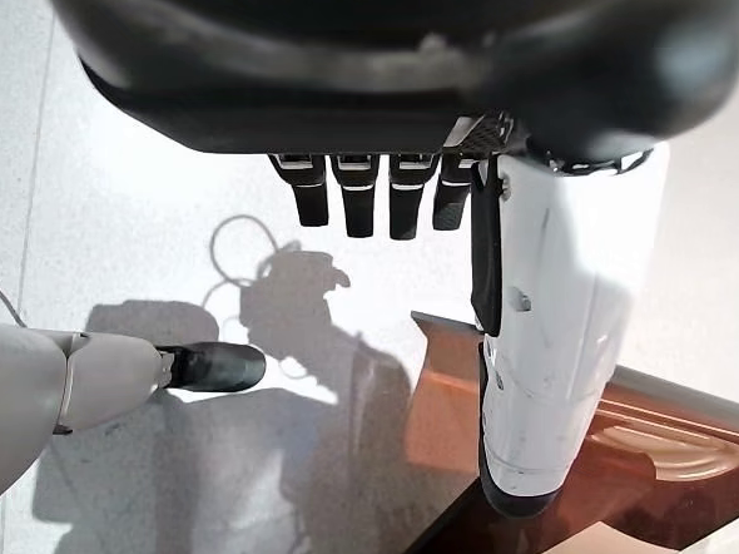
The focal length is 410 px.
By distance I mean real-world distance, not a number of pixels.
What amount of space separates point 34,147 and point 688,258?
41.68 inches

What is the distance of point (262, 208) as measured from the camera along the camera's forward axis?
57.1 cm

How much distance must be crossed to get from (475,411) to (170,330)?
428 mm

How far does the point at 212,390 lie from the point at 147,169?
302 millimetres

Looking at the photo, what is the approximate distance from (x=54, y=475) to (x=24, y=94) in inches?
18.57

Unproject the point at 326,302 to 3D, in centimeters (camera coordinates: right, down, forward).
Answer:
(-6.0, 3.6, 57.0)

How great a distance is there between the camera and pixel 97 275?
51.3 centimetres

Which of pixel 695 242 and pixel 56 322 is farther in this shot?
pixel 695 242

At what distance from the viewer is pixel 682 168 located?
0.780 m

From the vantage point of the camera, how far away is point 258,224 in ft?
1.858

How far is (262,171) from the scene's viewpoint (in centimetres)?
58.0

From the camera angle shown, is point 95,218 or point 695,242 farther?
point 695,242

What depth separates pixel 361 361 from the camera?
56.7 centimetres

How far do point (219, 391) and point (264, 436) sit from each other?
83 mm

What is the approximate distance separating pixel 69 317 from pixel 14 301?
62mm

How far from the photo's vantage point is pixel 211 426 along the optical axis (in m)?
0.513

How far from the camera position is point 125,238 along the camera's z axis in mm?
526

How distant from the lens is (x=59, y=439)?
18.96 inches

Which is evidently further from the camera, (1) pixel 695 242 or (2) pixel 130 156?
(1) pixel 695 242

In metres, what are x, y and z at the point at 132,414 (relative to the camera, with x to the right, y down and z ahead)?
(-0.281, 0.162, 0.497)

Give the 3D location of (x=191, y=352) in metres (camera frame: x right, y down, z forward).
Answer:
(-0.207, 0.088, 0.482)
